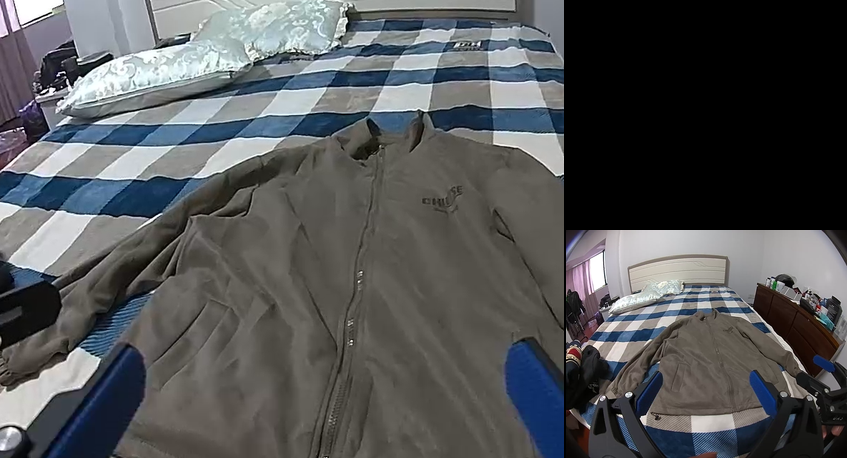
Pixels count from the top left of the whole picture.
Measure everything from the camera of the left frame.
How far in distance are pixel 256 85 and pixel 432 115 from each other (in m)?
0.617

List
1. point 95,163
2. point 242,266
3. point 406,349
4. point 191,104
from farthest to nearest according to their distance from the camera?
point 191,104
point 95,163
point 242,266
point 406,349

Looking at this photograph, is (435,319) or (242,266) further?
(242,266)

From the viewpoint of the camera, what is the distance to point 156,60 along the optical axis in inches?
52.53

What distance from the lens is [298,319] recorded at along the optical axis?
1.550 feet

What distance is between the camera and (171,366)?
17.99 inches

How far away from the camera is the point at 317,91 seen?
1.151m

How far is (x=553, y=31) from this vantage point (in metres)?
1.457

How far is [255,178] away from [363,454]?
499 millimetres

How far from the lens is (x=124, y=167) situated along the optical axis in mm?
999

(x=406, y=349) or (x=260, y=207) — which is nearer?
(x=406, y=349)

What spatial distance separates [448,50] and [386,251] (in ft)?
3.425

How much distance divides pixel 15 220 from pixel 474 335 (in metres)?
0.943

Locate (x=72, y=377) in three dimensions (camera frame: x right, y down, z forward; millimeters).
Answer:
(-265, 183, 483)

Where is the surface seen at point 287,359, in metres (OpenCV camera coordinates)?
(0.004, 0.132, 0.435)

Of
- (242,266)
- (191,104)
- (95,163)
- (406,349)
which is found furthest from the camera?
(191,104)

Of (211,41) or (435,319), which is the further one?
(211,41)

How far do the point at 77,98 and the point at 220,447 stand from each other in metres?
1.273

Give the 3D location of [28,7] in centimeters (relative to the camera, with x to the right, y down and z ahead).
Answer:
(-264.5, -221.6, 352.4)

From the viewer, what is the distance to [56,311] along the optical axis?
15.8 cm

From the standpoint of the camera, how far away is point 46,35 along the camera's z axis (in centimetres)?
357.4

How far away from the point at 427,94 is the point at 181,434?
93.2cm

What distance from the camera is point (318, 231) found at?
1.991ft
